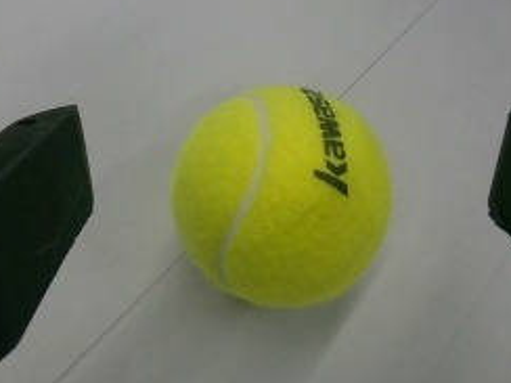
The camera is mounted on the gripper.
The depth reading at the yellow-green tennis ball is 0.111 m.
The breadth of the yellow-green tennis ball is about 0.060 m.
